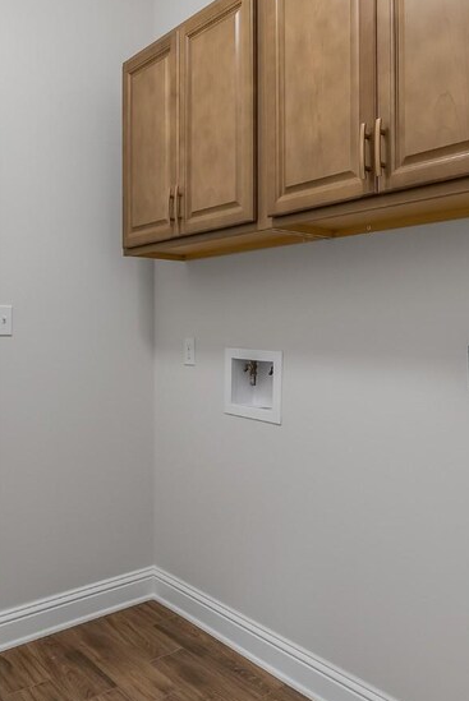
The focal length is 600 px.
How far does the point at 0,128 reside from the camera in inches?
86.4

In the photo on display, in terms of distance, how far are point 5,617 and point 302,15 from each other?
7.35 feet

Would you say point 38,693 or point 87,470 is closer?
point 38,693

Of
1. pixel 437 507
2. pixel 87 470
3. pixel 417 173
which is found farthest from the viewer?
pixel 87 470

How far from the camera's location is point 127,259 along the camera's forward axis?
8.45 feet

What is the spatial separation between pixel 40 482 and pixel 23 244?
0.93 meters

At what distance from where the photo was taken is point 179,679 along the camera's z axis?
6.65 ft

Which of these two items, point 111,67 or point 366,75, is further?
point 111,67

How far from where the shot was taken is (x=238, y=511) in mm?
2283

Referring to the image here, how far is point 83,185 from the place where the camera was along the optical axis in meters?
2.43

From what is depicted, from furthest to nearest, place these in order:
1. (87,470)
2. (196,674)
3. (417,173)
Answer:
(87,470) > (196,674) > (417,173)

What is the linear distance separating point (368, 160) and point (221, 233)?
556 mm

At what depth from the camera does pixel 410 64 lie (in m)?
1.42

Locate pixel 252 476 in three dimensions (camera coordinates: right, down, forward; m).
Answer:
(0.06, 0.47, 2.22)

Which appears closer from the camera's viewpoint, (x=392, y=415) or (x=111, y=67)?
(x=392, y=415)

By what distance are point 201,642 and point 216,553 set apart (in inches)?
13.3

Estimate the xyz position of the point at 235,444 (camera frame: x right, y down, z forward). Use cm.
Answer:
(0, 36, 229)

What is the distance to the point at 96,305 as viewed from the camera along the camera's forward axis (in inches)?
97.7

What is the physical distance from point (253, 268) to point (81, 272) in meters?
0.72

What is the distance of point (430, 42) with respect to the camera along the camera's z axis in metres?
1.39

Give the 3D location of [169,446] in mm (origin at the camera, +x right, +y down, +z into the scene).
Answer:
(-291, 422, 2611)

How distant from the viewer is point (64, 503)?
2.38 metres

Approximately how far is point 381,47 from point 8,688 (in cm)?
220
